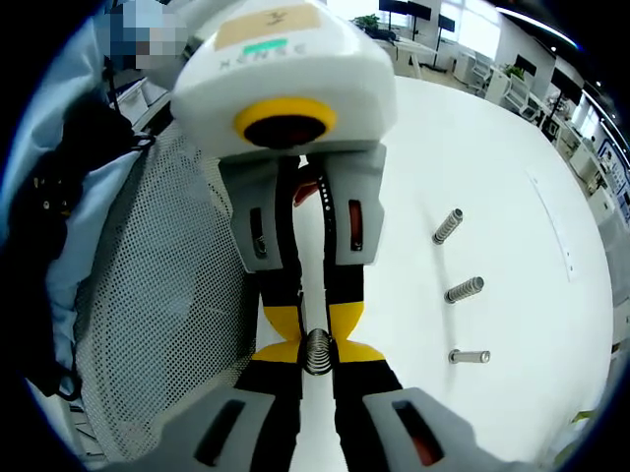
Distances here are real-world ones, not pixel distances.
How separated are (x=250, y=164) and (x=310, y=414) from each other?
0.736 ft

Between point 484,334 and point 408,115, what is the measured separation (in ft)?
1.452

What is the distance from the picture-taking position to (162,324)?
0.142m

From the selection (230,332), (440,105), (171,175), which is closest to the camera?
(171,175)

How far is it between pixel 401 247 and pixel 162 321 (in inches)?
10.56

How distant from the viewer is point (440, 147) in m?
0.317

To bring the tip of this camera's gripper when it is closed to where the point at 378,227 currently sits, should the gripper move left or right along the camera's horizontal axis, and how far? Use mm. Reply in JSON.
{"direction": "right", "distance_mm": 27}

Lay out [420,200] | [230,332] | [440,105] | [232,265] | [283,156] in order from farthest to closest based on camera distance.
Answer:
[440,105] → [420,200] → [232,265] → [230,332] → [283,156]

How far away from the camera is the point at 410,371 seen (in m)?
0.171

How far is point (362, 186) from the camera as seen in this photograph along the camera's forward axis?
0.099m

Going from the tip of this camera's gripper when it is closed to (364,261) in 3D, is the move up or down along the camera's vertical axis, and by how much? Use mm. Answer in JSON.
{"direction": "up", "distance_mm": 52}

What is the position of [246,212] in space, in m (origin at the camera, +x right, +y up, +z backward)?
(-0.038, 0.016, -0.104)

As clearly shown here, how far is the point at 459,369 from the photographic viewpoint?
0.532 feet

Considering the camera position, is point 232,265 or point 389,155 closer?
point 232,265

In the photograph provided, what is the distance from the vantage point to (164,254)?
0.165 m

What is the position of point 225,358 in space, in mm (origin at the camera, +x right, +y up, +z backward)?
(-103, -128, -189)

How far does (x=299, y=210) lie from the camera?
0.265 meters

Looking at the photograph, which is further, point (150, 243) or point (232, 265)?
point (232, 265)

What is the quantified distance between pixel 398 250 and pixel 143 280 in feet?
0.895

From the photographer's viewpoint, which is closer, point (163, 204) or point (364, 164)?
point (364, 164)

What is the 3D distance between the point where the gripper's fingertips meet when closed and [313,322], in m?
0.081

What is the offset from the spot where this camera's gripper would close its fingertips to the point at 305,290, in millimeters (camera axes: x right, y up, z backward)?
(-18, 11, -93)

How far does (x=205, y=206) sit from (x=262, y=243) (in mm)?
162

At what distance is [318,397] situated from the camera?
0.167m

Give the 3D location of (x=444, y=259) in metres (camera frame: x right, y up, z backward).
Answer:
(0.155, -0.020, -0.223)

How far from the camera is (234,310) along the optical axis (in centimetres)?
22.5

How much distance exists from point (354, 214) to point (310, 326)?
0.142 metres
